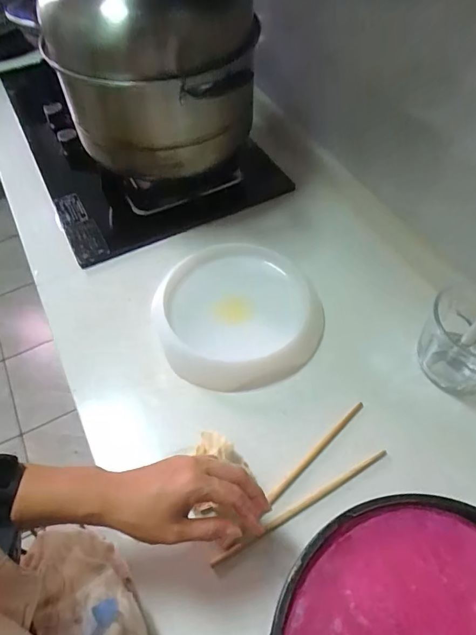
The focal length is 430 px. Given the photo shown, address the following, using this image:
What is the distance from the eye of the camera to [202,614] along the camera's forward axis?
0.427 m

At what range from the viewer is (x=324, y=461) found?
0.512m

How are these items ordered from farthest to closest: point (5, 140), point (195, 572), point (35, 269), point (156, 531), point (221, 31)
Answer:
point (5, 140)
point (35, 269)
point (221, 31)
point (195, 572)
point (156, 531)

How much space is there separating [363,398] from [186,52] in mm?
486

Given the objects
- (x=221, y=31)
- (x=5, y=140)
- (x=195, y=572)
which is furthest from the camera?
(x=5, y=140)

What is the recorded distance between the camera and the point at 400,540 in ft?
1.365

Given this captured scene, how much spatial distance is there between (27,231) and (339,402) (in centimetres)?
56.7

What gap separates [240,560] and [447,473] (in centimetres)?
25.7

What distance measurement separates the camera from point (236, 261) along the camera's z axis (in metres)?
0.652

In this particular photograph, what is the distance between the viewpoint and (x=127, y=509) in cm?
34.5

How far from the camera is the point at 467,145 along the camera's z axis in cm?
56.0

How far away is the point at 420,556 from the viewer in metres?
0.409

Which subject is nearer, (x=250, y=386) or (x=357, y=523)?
(x=357, y=523)

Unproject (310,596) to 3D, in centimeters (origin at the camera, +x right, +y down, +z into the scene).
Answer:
(6.5, 25.3, 38.9)

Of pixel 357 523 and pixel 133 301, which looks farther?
pixel 133 301

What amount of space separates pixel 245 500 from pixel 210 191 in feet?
1.756

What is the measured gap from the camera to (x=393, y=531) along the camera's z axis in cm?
42.0

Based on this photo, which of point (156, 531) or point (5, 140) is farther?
point (5, 140)

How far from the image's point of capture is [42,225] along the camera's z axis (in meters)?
0.722

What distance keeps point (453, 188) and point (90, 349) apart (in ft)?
1.834

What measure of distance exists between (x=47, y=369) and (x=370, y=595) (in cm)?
125.7

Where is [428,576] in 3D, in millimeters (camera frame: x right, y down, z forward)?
(178, 242, 400)

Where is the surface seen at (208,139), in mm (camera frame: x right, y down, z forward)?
(-42, -256, 617)
